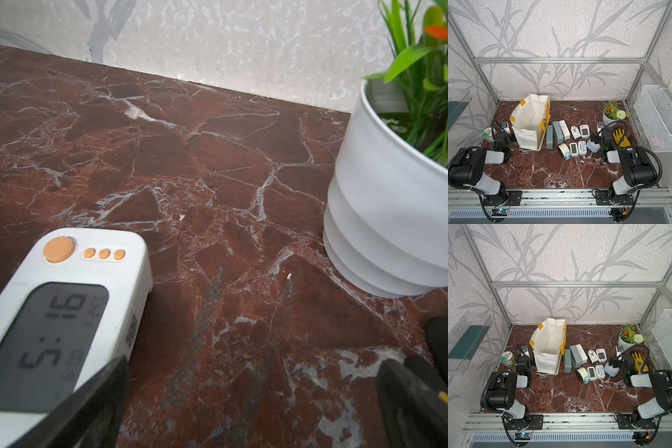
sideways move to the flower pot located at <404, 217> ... right by 7.7 cm
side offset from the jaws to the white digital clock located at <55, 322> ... left by 9.7 cm
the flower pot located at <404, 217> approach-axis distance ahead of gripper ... 5.4 cm
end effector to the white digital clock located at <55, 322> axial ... 2.8 cm
